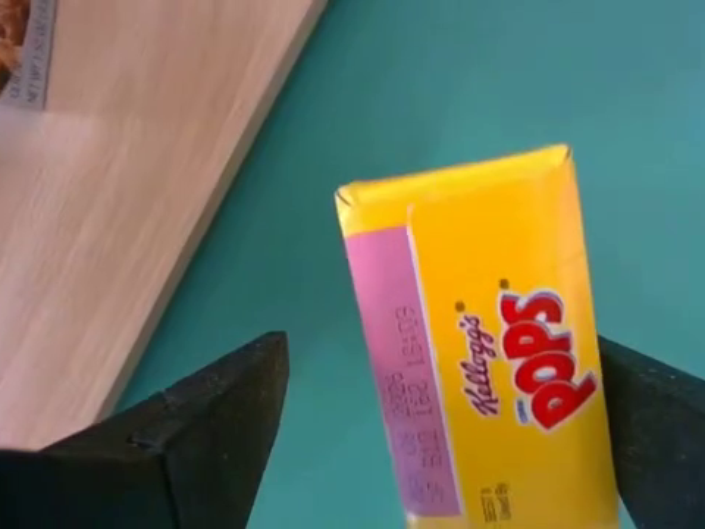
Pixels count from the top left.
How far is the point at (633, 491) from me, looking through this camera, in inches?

3.1 in

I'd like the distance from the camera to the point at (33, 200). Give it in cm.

17.8 cm

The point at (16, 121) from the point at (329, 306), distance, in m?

0.133 m

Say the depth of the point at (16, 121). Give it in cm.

17.5 cm

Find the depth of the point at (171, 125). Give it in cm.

16.7 cm

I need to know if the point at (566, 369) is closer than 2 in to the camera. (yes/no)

No

